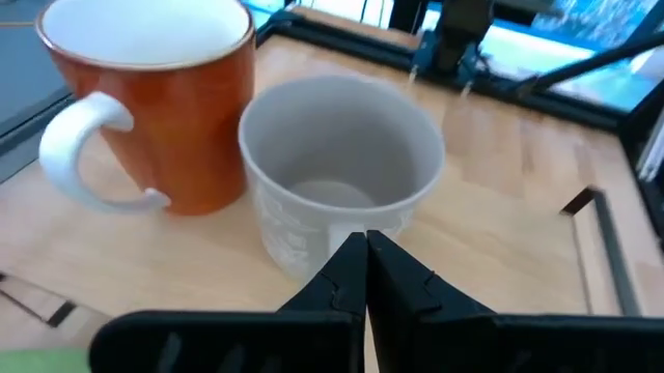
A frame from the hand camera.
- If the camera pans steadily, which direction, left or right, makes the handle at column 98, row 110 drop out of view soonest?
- right
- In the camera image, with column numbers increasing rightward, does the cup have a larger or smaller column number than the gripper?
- smaller
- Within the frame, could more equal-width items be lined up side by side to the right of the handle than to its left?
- yes
